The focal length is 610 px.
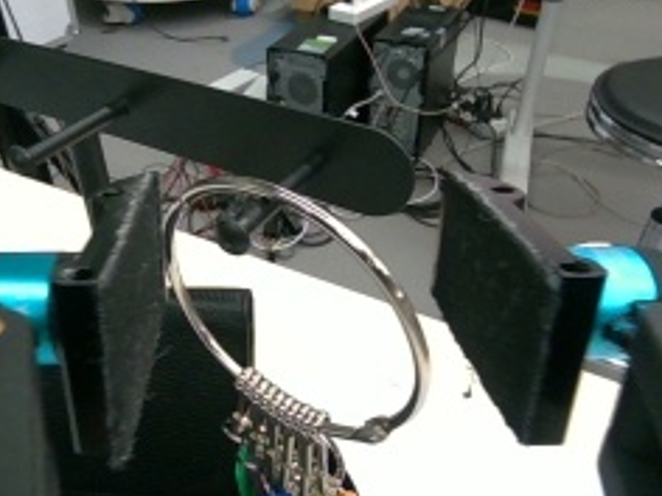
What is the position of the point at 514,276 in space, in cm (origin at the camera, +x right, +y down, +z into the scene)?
(2.6, 0.4, 9.3)

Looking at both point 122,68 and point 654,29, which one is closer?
point 122,68

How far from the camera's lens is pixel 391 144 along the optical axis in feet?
0.491

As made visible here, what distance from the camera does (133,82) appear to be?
0.564 feet

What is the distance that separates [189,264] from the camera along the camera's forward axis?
1.382 feet

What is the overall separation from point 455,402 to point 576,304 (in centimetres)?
25.4

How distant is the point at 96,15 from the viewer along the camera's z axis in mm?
2677

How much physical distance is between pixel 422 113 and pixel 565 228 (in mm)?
459

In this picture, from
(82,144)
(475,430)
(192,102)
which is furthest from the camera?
(475,430)

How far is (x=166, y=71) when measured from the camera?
7.237ft

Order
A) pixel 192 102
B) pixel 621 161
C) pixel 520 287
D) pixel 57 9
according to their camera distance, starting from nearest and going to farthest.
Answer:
pixel 520 287, pixel 192 102, pixel 621 161, pixel 57 9

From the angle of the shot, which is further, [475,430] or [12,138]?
[12,138]

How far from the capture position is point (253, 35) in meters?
2.495

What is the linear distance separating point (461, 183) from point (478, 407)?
235 millimetres

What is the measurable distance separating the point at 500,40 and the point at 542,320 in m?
2.635

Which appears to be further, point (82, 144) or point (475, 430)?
point (475, 430)

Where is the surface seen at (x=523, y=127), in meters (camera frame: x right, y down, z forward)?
(0.511, -0.327, 1.732)

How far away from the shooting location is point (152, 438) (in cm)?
25.3

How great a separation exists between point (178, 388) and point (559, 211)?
59.02 inches

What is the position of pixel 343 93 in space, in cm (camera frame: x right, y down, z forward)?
(2.7, -39.4, 157.8)

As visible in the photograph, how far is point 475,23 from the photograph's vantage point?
2.603m

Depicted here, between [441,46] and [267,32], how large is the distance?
1113 mm

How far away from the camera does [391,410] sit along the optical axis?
0.319 m
